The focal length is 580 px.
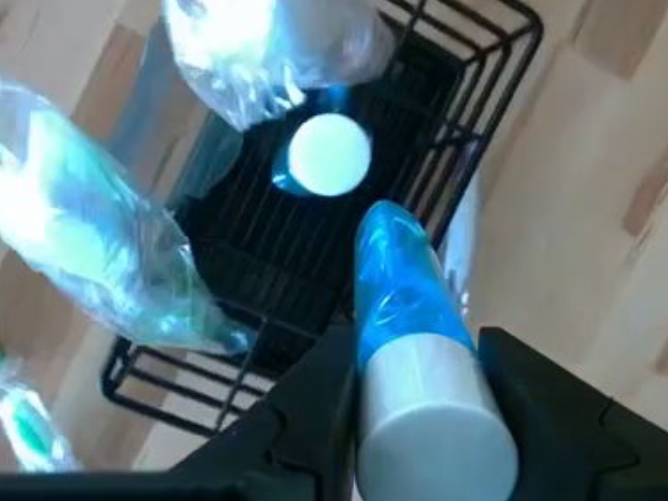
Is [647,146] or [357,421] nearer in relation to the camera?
[357,421]

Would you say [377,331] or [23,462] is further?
[23,462]

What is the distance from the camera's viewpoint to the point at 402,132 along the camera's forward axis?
10.44 inches

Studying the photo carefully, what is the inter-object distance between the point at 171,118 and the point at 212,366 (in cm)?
11.6

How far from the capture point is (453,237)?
0.901ft

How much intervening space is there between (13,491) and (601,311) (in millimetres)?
291

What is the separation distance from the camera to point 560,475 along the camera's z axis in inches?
2.57

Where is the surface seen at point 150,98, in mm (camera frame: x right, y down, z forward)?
(-80, -66, 256)

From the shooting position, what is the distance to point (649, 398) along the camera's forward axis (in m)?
0.289

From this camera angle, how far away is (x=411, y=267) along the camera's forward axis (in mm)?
116

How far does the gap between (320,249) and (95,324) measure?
0.107 m

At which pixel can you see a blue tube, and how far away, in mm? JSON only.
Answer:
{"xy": [411, 356], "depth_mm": 83}

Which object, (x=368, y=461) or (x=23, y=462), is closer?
(x=368, y=461)

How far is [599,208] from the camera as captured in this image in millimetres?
277

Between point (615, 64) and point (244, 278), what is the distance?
0.665 ft

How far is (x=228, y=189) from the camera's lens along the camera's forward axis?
0.261 metres

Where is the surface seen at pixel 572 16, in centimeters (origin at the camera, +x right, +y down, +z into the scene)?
(11.2, -11.0, 26.5)

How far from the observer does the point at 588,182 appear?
27.4cm
